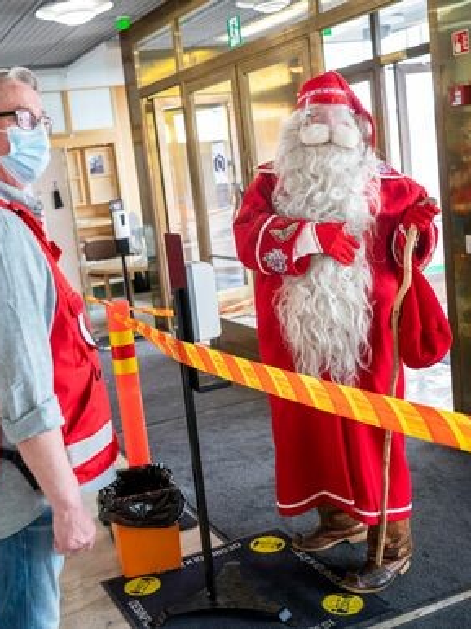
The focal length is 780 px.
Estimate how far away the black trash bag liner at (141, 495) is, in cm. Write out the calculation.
Endpoints: (97, 497), (184, 497)
Actual size ≈ 30.9 cm
Size in the image = 184 - 97 = 87 px
Distance from the camera = focal length · actual size / size in the image = 780 · 30.9 / 87 = 277.0 cm
